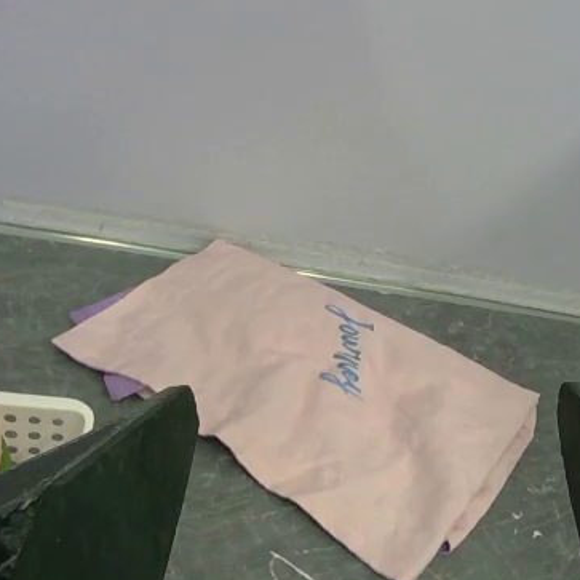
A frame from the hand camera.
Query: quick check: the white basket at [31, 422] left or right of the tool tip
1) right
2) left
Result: 2)
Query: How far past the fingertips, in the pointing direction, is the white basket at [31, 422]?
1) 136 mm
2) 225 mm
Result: 1)
